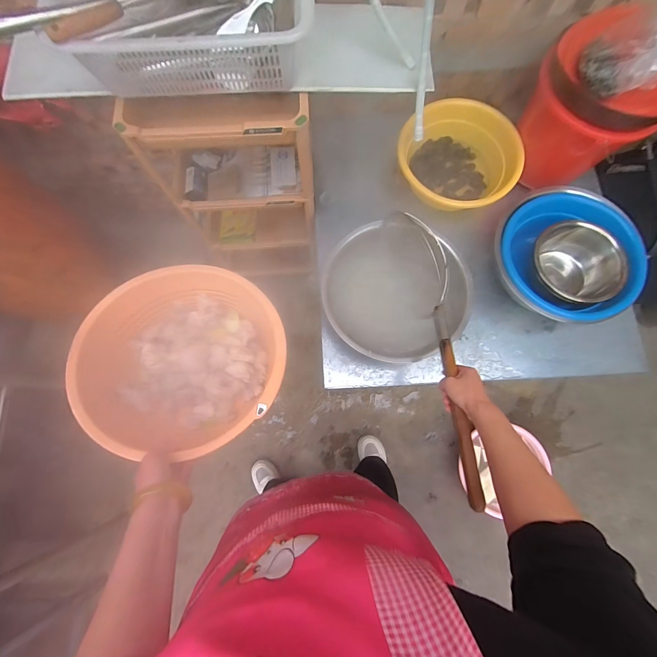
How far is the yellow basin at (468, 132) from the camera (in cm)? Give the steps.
Opposite edges: (396, 154), (525, 154)
Real span ≈ 38.3 cm
Span in pixels = 525 - 396 = 129 px
Focal length ≈ 310 px
Depth = focal length × real span / span in pixels = 310 × 38.3 / 129 = 92.0 cm
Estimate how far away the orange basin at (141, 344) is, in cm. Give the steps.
Opposite edges: (65, 363), (286, 363)
Real span ≈ 40.9 cm
Span in pixels = 286 - 65 = 221 px
Depth = focal length × real span / span in pixels = 310 × 40.9 / 221 = 57.4 cm
